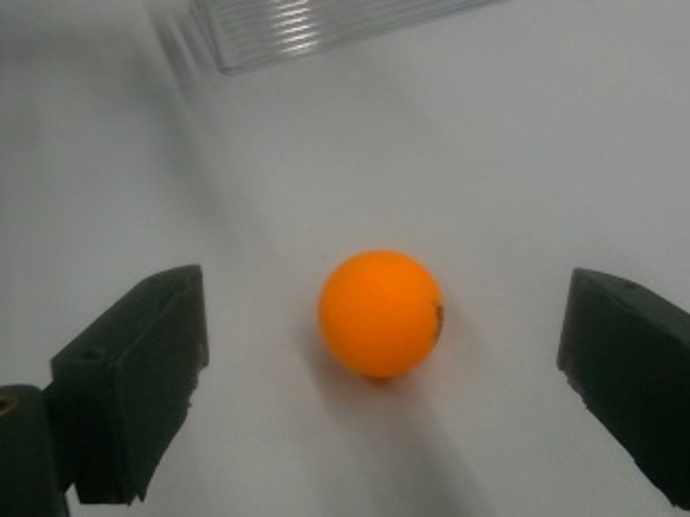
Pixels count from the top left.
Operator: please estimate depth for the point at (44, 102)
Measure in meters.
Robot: about 0.259 m
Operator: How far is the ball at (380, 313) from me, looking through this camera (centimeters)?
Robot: about 13.7 cm
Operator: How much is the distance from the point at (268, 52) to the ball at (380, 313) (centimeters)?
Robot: about 20.8 cm
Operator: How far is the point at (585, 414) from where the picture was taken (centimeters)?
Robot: about 15.5 cm
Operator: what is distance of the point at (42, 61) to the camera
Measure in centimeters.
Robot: about 28.4 cm
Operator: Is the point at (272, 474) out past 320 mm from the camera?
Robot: no
